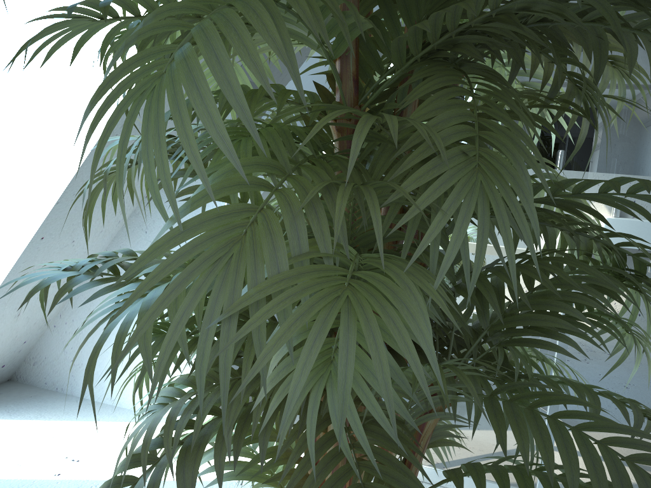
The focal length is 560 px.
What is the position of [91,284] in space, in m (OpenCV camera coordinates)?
(-0.28, 0.05, 0.67)

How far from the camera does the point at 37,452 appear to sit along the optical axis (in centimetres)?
194

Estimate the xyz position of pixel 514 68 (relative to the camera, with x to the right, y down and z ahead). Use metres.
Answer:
(0.24, -0.22, 0.71)

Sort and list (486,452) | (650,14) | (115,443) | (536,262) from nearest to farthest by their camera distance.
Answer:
(536,262) → (650,14) → (486,452) → (115,443)

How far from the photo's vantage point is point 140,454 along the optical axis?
0.62 metres

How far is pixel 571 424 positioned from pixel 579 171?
1.35 meters

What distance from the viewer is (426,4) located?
1.95 ft

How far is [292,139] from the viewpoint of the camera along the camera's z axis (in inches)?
18.7

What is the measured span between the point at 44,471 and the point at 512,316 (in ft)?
5.73

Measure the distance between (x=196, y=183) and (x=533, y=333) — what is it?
167 centimetres

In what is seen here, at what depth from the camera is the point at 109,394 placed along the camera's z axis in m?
2.36

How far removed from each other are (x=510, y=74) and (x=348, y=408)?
1.60ft

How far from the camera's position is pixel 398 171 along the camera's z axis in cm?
44

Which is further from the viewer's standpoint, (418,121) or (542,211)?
(542,211)

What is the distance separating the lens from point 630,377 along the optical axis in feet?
2.87

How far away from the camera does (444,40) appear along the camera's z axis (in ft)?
1.91

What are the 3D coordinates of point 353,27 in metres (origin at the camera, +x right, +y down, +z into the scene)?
(0.03, -0.21, 0.54)

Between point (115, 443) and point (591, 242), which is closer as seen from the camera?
point (591, 242)

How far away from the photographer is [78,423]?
2173 millimetres

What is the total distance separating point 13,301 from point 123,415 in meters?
0.62

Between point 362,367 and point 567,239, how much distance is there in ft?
1.54

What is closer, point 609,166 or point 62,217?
point 62,217

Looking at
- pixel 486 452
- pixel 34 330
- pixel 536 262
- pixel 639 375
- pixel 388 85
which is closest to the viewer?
pixel 536 262
